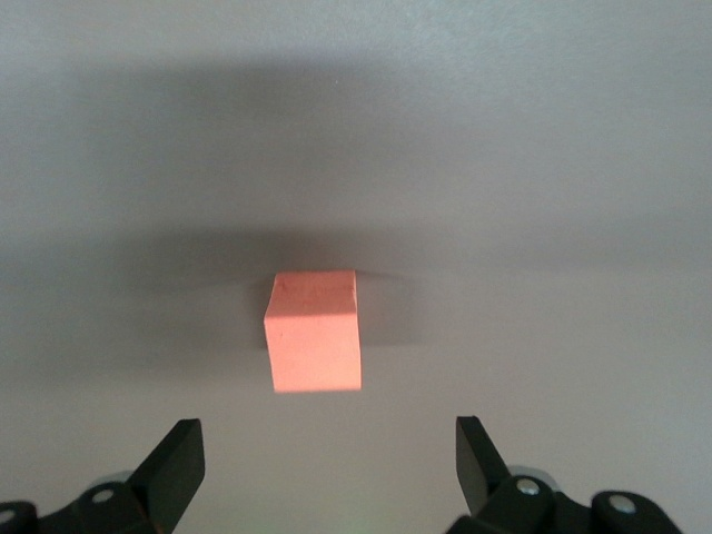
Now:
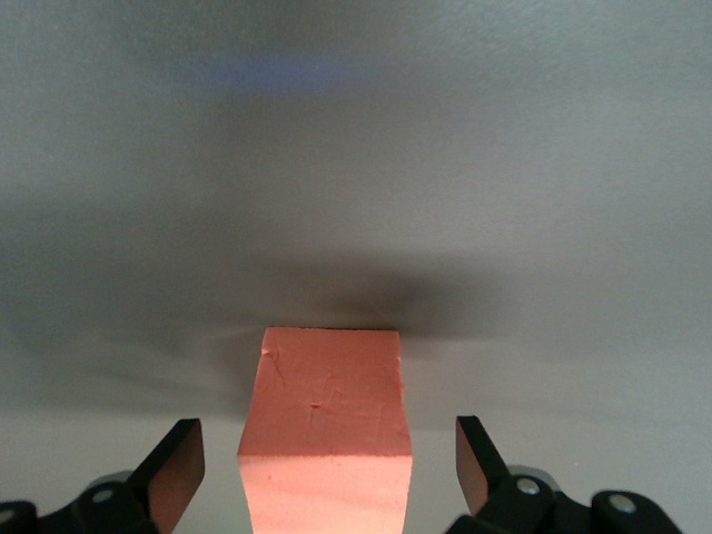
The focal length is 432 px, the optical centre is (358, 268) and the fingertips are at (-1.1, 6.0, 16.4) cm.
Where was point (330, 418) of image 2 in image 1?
[313, 305]
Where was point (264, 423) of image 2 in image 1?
[277, 307]
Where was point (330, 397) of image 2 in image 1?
[313, 298]
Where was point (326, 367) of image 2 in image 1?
[311, 285]
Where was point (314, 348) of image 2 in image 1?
[304, 279]
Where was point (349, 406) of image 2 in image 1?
[324, 299]
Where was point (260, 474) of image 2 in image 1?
[276, 332]
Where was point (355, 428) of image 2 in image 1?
[328, 304]
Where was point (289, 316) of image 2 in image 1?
[289, 265]
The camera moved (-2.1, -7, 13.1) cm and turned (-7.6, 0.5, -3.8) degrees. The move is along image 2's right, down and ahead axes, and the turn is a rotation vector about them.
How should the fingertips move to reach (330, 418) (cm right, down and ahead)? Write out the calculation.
Same point in image 1: (313, 305)
Lens distortion: small
Without the rotation = (313, 305) rotated by (7.6, -0.5, 3.8) degrees = (309, 244)
Disparity in y = 244 - 418 = -174 px
Pixels from centre = 244 - 268 = -24 px
Depth = (focal length × move down - pixels from centre × move ahead) / disparity = (432 × (-7) - (-24) × 13.1) / (-174) = (-3024 - (-314.4)) / (-174) = -2709.6 / (-174) = 15.6 cm
Right of the camera = (x - centre x) × depth / focal length = (330 - 358) × 15.6 / 432 = -1.0 cm
Down from the camera = (y - centre y) × depth / focal length = (418 - 268) × 15.6 / 432 = 5.4 cm
From the fingertips = (right, down, depth) - fingertips = (-1.0, 5.4, 15.6) - (-1.1, 6.0, 16.4) = (0.1, -0.6, -0.8) cm
If I closed now, would that point be between the fingertips? yes
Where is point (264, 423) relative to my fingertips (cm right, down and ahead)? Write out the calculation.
Same point in image 1: (277, 307)
Lens distortion: small
Without the rotation = (277, 307) rotated by (7.6, -0.5, 3.8) degrees = (273, 244)
Disparity in y = 244 - 423 = -179 px
Pixels from centre = 244 - 268 = -24 px
Depth = (focal length × move down - pixels from centre × move ahead) / disparity = (432 × (-7) - (-24) × 13.1) / (-179) = (-3024 - (-314.4)) / (-179) = -2709.6 / (-179) = 15.1 cm
Right of the camera = (x - centre x) × depth / focal length = (264 - 358) × 15.1 / 432 = -3.3 cm
Down from the camera = (y - centre y) × depth / focal length = (423 - 268) × 15.1 / 432 = 5.4 cm
From the fingertips = (right, down, depth) - fingertips = (-3.3, 5.4, 15.1) - (-1.1, 6.0, 16.4) = (-2.2, -0.6, -1.3) cm
If I closed now, would that point be between the fingertips? maybe
